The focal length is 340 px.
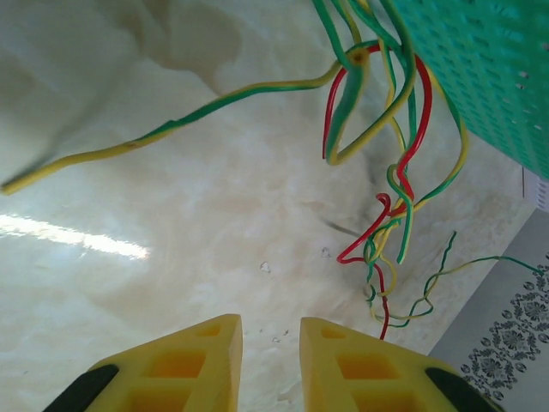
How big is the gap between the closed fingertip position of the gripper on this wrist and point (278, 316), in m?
0.150

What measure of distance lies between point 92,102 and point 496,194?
418 millimetres

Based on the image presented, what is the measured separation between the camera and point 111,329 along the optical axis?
159mm

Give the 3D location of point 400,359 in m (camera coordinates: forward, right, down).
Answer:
(0.068, 0.027, 0.030)

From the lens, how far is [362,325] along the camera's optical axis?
1.096 feet

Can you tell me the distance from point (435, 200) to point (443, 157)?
0.145 feet

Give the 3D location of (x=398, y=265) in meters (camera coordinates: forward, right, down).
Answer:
(0.316, 0.122, 0.053)

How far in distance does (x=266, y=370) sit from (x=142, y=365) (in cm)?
22.4

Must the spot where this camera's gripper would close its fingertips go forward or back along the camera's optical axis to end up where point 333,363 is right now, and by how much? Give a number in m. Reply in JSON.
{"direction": "back", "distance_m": 0.028}

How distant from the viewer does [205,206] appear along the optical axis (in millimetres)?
157

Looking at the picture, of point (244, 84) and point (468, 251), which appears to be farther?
point (468, 251)

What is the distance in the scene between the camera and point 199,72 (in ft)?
0.415

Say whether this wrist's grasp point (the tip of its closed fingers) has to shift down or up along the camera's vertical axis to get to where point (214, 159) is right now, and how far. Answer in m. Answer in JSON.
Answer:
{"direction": "up", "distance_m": 0.056}

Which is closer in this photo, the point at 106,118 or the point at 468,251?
the point at 106,118

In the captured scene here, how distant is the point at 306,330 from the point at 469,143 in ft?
0.892

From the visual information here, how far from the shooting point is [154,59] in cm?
11.6

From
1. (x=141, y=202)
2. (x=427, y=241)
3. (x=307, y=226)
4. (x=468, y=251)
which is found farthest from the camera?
(x=468, y=251)

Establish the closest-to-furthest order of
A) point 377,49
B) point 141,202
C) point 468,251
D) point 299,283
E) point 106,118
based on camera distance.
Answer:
1. point 106,118
2. point 141,202
3. point 377,49
4. point 299,283
5. point 468,251

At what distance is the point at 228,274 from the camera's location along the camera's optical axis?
18.8cm

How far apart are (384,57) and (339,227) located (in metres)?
0.107

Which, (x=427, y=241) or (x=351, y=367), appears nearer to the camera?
(x=351, y=367)

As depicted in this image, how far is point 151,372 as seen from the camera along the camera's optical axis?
0.214 ft

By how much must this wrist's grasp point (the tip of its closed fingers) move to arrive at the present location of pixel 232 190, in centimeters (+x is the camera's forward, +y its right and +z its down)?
(6.8, -1.8, -4.3)

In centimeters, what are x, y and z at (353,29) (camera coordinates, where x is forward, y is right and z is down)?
(15.3, 3.9, -8.2)

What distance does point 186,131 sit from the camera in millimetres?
135

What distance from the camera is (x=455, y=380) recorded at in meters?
0.061

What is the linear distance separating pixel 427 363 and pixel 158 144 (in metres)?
0.113
